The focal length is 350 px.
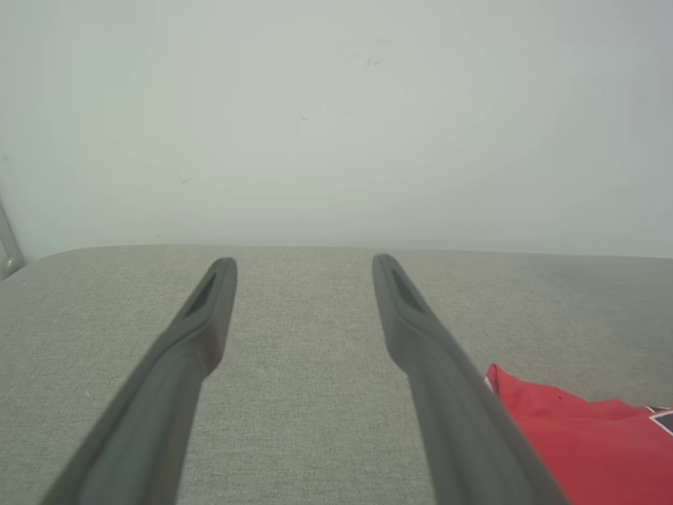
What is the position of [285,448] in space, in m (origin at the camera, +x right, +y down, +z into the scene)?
(-0.035, 0.134, 0.237)

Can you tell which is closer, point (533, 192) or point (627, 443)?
point (627, 443)

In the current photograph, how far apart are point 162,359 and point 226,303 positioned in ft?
0.078

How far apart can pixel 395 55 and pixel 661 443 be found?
55.8cm

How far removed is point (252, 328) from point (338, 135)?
1.282ft

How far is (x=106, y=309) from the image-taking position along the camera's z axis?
13.66 inches

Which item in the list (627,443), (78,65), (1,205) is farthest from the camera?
(1,205)

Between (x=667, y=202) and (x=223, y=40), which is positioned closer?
(x=223, y=40)

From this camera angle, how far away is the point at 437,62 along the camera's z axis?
55.4 centimetres

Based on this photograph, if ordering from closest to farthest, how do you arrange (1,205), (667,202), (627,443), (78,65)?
(627,443) → (78,65) → (1,205) → (667,202)

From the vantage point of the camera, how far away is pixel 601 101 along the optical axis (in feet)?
1.999

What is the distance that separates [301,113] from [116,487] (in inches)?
23.25

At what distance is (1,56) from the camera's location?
0.483 meters

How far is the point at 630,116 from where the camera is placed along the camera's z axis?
24.67 inches

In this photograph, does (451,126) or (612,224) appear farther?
(612,224)

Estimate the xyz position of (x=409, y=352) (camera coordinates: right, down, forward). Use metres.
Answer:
(0.017, 0.023, 0.080)

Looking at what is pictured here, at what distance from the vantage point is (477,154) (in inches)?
24.95

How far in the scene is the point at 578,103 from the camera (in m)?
0.607

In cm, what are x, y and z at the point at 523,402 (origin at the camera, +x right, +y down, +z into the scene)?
(13.8, 11.1, 26.2)

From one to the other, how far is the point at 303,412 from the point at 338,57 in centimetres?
51.4

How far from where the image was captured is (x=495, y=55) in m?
0.557

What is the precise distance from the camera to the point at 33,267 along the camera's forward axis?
42.9cm

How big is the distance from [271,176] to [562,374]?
0.508 meters
